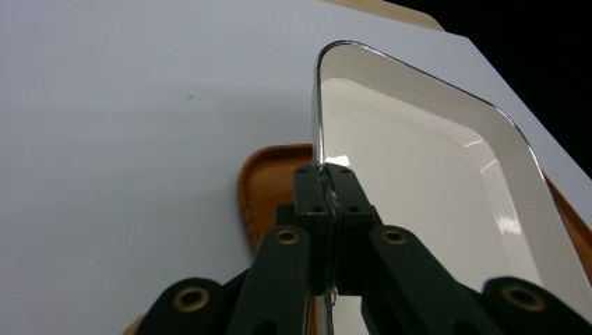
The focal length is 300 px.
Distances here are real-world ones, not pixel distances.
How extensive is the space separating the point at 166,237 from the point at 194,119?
0.273 feet

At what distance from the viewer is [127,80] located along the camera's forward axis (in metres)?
0.196

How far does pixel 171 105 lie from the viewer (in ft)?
0.657

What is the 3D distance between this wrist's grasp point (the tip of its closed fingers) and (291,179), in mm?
96

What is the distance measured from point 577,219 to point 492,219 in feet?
0.850

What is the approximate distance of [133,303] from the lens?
0.135 meters

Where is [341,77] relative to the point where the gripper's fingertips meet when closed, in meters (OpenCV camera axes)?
(0.015, -0.057, 0.053)

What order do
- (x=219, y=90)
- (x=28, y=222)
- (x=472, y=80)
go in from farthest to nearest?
(x=472, y=80)
(x=219, y=90)
(x=28, y=222)

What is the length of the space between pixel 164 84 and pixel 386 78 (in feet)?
0.479

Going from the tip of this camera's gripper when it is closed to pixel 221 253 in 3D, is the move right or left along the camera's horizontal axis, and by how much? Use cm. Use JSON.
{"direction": "left", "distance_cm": 5.0}

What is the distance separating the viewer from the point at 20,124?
0.154m

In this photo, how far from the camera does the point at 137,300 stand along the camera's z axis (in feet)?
0.446

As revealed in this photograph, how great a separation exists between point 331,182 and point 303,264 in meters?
0.034

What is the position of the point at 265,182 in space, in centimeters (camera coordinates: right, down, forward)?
(-2.0, 0.9, 19.8)

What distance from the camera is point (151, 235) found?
6.03 inches

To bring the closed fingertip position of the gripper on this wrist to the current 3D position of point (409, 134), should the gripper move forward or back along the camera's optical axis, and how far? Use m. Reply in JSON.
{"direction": "forward", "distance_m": 0.060}

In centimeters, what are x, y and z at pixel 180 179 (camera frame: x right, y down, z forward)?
(-6.7, 0.7, 17.6)

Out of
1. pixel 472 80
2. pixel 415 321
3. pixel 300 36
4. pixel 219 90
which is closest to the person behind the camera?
pixel 415 321

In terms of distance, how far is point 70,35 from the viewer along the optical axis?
19.6 cm

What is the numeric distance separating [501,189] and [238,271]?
0.160 m

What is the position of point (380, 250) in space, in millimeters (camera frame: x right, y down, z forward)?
(18, 18, 65)

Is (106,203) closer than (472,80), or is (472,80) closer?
(106,203)

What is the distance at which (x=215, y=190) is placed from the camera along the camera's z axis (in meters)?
0.181

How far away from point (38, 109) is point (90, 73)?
0.039 m

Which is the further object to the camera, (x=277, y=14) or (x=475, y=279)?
(x=277, y=14)

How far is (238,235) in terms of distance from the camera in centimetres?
17.3

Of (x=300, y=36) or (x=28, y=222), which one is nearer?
(x=28, y=222)
